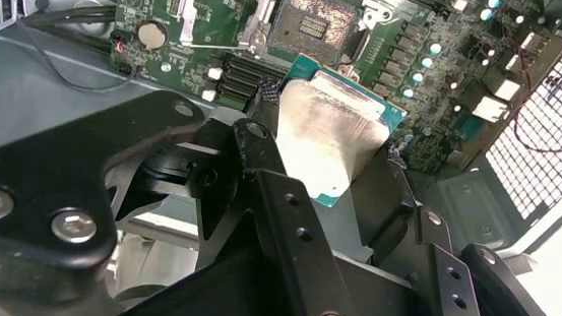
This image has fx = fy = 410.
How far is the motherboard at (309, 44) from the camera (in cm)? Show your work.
Real size ≈ 31.5 cm
Opposite edges: (114, 44), (543, 44)
Size in pixels = 543 - 114 = 429 px
Distance from the camera = focal length · real size / size in pixels = 410 · 31.5 / 429 = 30.1 cm
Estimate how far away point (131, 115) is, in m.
0.090
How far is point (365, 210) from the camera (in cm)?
13.6
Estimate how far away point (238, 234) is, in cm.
9.0
